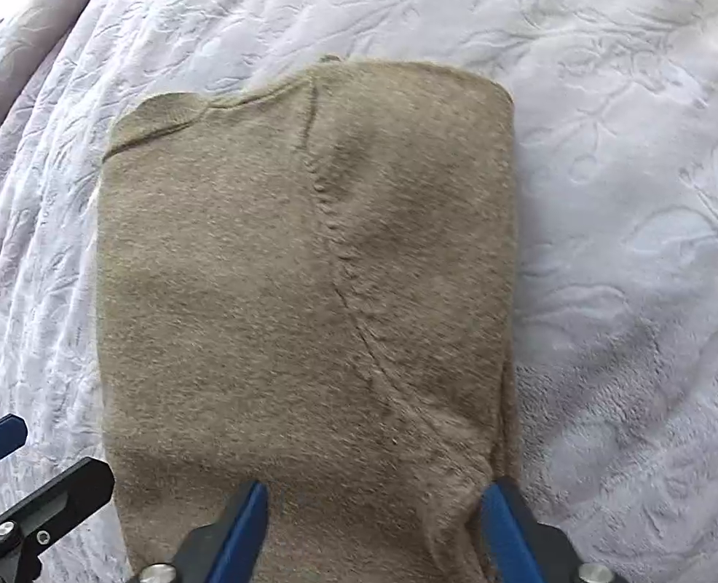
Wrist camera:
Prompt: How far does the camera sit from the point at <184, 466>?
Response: About 17.5 cm from the camera.

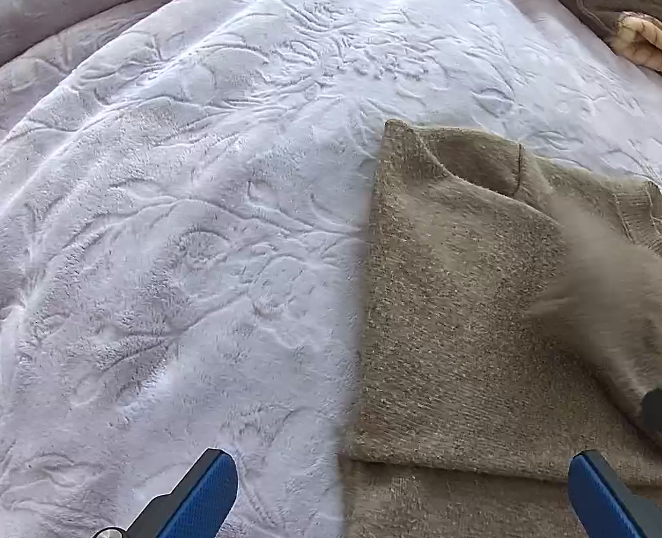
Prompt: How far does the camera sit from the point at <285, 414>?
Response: About 15.3 cm from the camera.

